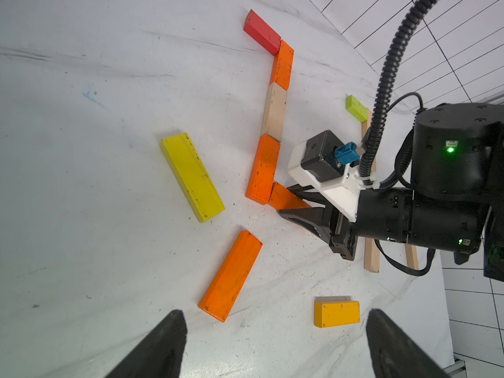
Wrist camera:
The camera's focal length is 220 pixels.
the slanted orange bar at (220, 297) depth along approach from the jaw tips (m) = 0.092
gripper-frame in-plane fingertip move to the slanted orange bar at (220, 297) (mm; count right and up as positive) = -51, -99
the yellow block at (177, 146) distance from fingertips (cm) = 18.7
